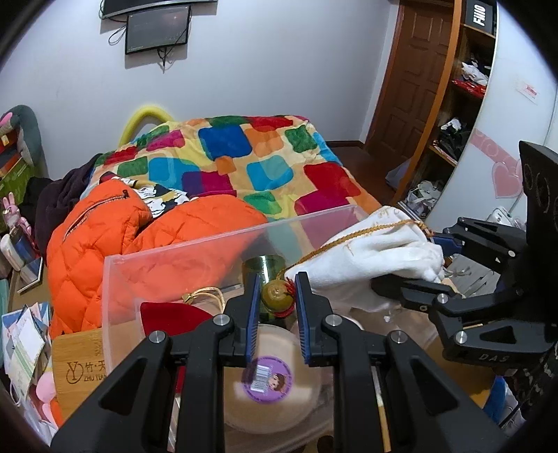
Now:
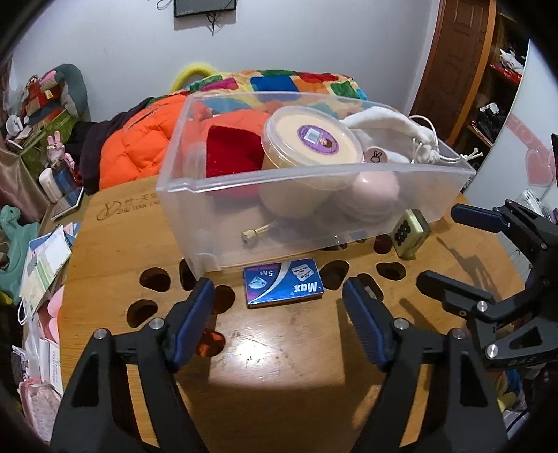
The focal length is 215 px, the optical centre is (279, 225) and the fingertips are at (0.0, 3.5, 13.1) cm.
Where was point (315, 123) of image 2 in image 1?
[263, 345]
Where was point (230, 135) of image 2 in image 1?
[164, 311]
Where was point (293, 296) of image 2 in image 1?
out of view
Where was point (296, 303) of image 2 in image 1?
out of view
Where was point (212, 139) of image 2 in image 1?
[146, 317]
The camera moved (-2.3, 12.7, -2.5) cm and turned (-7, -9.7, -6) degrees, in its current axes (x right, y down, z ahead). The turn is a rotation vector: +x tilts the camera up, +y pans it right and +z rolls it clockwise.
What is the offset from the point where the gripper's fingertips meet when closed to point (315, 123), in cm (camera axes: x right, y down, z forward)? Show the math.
In image 1: (263, 345)
Lens distortion: too large to triangulate
Estimated depth ~ 13.8 cm
Right of the camera ~ 2.6 cm
Down from the camera ~ -7.2 cm
From the fingertips = (right, down, depth) - fingertips = (2.6, -7.2, 13.8) - (0.0, 3.5, 13.1) = (2.6, -10.7, 0.7) cm
Is that point where the fingertips would close? no
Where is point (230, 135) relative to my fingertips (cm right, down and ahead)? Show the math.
In image 1: (164, 311)
Lens distortion: too large to triangulate
Estimated depth ~ 18.7 cm
Right of the camera ~ -4.7 cm
Down from the camera ~ -8.6 cm
From the fingertips = (right, down, depth) - fingertips = (-4.7, -8.6, 18.7) - (0.0, 3.5, 13.1) = (-4.7, -12.1, 5.6) cm
Is that point where the fingertips would close? no
